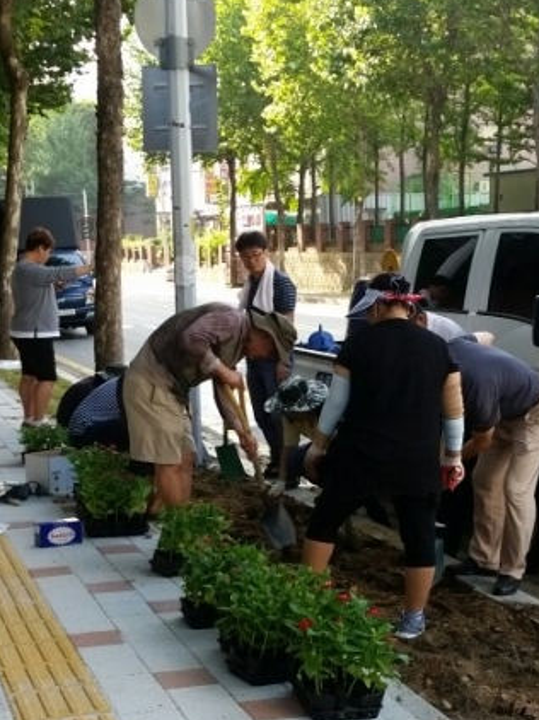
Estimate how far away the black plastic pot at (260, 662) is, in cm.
516.4
